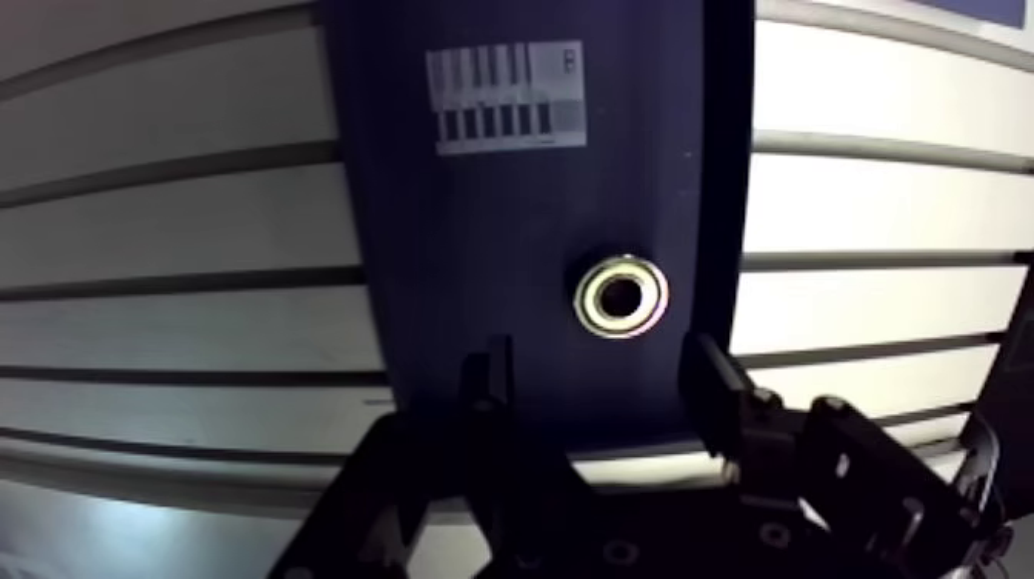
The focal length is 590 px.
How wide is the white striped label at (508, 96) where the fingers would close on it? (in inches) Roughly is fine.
2 inches
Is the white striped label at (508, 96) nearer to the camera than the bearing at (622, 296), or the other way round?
the white striped label
